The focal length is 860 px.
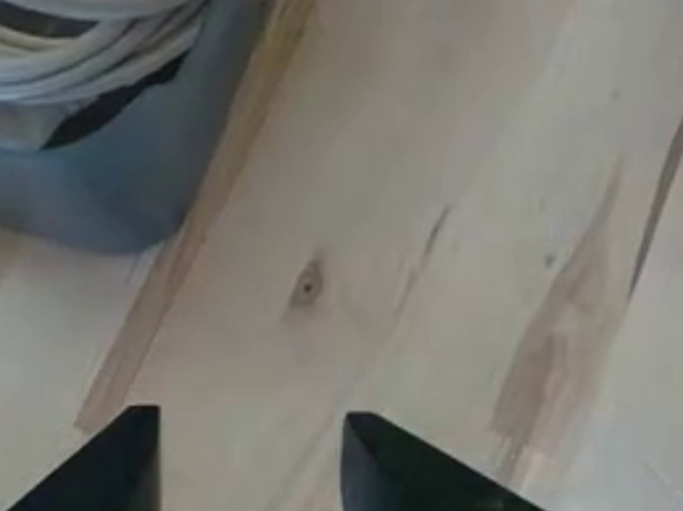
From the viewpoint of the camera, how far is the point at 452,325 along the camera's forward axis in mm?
259

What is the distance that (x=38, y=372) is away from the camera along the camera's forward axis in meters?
0.256

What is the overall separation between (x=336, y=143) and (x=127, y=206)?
2.96 inches

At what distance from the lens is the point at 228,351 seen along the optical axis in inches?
10.13

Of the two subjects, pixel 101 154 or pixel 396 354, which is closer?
pixel 101 154

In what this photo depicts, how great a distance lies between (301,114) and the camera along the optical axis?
0.944 feet

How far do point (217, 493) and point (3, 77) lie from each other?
5.24 inches

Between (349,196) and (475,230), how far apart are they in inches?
1.56

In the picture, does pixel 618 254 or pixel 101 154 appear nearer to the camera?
pixel 101 154

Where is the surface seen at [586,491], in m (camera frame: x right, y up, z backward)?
(0.064, -0.063, -0.241)

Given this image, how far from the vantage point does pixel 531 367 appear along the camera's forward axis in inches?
10.00

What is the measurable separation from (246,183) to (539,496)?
0.418 feet

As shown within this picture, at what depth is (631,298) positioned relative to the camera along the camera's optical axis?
0.261 meters

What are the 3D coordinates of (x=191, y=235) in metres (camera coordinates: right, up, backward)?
(-0.049, 0.006, -0.272)

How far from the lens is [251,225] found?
273mm

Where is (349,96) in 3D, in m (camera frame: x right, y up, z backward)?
(0.001, 0.052, -0.290)

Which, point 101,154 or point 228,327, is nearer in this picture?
point 101,154

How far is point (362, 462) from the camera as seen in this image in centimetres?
9.7

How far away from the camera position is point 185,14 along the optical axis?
0.804 ft

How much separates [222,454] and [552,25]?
17.4 centimetres

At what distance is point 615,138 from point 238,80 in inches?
4.69
